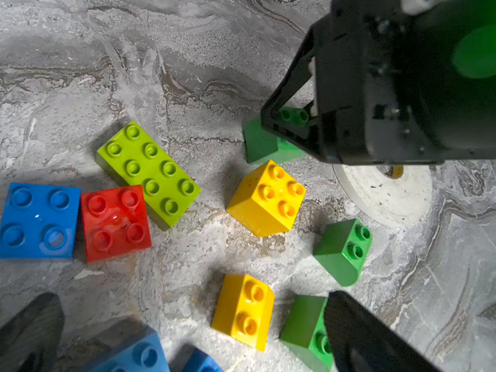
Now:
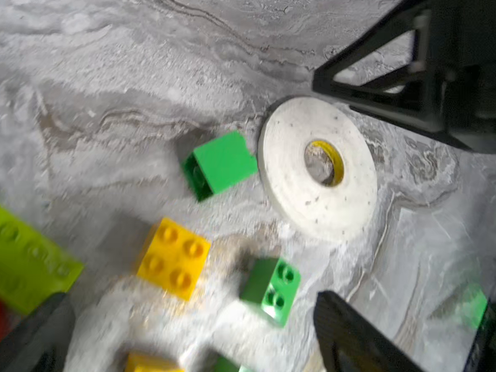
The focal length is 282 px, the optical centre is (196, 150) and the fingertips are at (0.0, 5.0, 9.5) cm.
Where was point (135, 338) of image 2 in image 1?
[230, 264]
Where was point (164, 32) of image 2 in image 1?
[254, 29]
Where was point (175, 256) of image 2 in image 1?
[281, 189]
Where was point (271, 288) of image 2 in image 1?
[350, 241]
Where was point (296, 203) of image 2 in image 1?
[363, 185]
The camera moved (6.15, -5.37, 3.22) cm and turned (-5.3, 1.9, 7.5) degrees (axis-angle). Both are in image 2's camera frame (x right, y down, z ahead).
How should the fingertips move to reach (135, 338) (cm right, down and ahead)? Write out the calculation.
Same point in image 1: (230, 264)
Lens distortion: small
With the camera's turn undone = (230, 264) rotated by (5.3, -1.9, -7.5) degrees = (232, 230)
Shift in y = 230 - 338 = -108 px
Pixels from centre = 230 - 150 = 80 px
Depth = (focal length · move down - pixels from centre · move ahead) / shift = (282 · (-5.37) - 80 · 3.22) / (-108) = (-1514.34 - 257.6) / (-108) = -1771.94 / (-108) = 16.4 cm
Right of the camera ≈ -3.5 cm
Down from the camera ≈ 10.2 cm
Offset = (right, down, depth) - fingertips = (-3.5, 10.2, 16.4) - (0.0, 5.0, 9.5) = (-3.5, 5.2, 6.9) cm
Between the fingers? no
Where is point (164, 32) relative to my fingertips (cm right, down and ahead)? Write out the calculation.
Same point in image 1: (254, 29)
Lens distortion: small
With the camera's turn undone = (254, 29) rotated by (5.3, -1.9, -7.5) degrees = (228, -9)
Shift in x = 228 - 164 = 64 px
Pixels from centre = 228 - 196 = 32 px
Depth = (focal length · move right - pixels from centre · move ahead) / shift = (282 · 6.15 - 32 · 3.22) / 64 = (1734.3 - 103.04) / 64 = 1631.26 / 64 = 25.5 cm
Right of the camera ≈ -2.8 cm
Down from the camera ≈ -10.0 cm
Offset = (right, down, depth) - fingertips = (-2.8, -10.0, 25.5) - (0.0, 5.0, 9.5) = (-2.8, -15.0, 16.0) cm
Between the fingers? no
